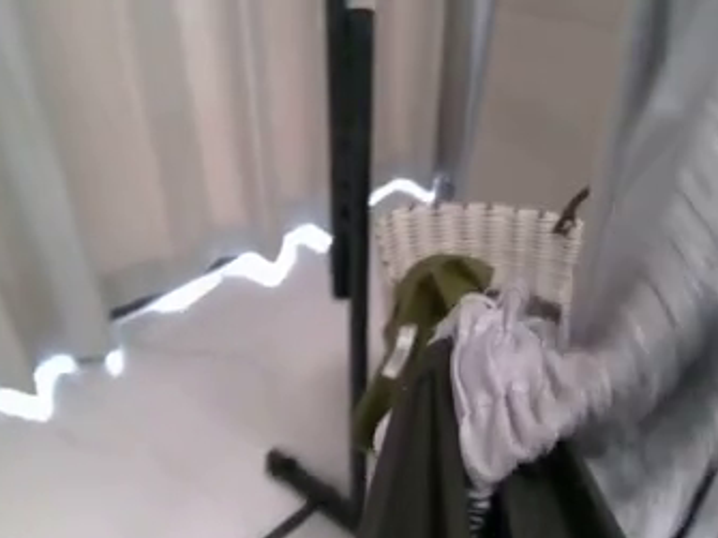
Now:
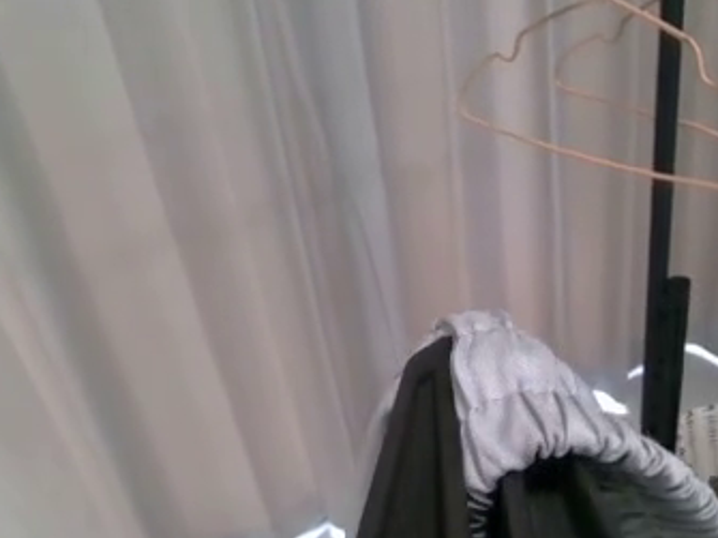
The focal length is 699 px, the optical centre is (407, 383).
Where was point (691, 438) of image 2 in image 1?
[393, 244]
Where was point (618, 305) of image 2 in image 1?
[323, 125]
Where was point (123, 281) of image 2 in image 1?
out of view
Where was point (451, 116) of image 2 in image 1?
out of view
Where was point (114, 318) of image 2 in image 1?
out of view
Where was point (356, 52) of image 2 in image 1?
out of view
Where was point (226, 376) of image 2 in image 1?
out of view
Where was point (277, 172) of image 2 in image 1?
out of view
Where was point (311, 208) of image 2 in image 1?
out of view
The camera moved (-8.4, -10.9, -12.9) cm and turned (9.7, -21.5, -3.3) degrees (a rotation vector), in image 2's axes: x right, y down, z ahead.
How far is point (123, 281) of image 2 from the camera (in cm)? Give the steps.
Match in image 1: out of view, so can't triangulate
Estimated depth ≈ 114.1 cm
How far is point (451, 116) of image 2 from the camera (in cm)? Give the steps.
Match in image 1: out of view, so can't triangulate
Estimated depth ≈ 131.8 cm
